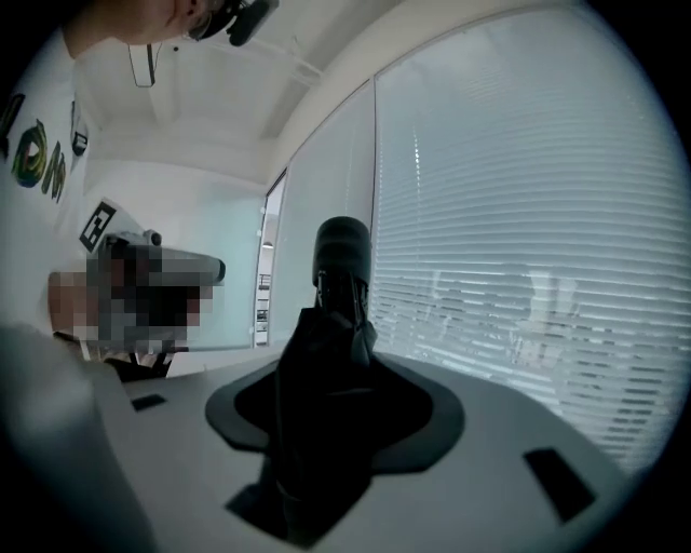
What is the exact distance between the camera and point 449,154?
38.7 centimetres

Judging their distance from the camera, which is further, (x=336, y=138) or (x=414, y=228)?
(x=336, y=138)

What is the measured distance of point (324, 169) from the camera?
0.950 m

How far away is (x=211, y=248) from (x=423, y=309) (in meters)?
2.639

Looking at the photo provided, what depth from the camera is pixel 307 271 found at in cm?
100.6

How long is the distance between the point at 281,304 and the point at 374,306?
0.996 meters

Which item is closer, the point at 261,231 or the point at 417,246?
the point at 417,246

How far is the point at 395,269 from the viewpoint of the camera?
0.532 meters

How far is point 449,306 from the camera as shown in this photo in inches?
15.39

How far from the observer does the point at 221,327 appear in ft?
6.536

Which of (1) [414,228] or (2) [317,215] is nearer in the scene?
(1) [414,228]

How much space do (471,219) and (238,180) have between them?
2.906 meters

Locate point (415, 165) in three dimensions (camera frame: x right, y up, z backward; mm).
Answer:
(242, 376, -481)

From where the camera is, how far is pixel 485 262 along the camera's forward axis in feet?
1.078

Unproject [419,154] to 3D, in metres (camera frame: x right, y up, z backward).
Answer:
(0.258, 0.416, -0.467)

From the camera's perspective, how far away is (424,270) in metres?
0.454

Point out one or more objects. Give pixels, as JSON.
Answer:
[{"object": "rounded handle", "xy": [341, 254]}]

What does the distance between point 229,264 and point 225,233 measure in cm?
44.6
